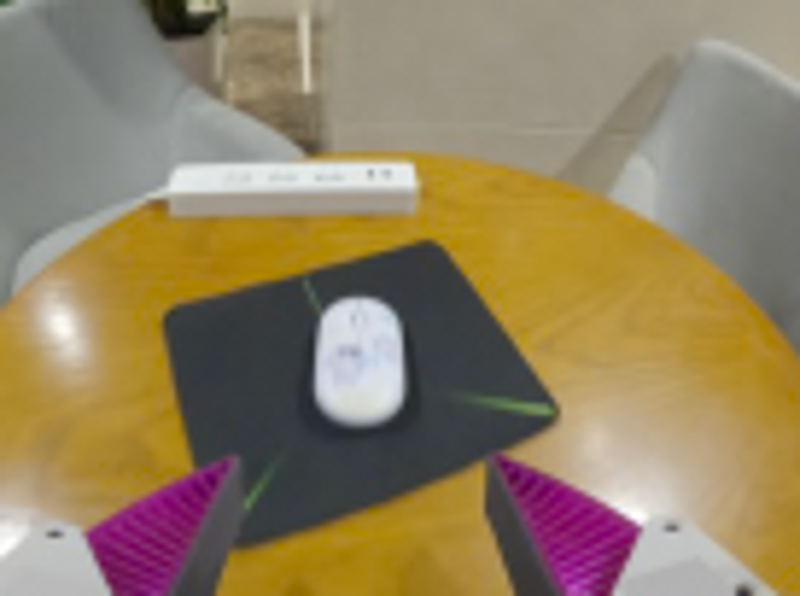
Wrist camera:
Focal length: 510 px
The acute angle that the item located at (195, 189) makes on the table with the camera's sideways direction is 6°.
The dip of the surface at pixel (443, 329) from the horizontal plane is 1°.
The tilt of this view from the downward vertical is 42°.
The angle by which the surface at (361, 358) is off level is 3°.
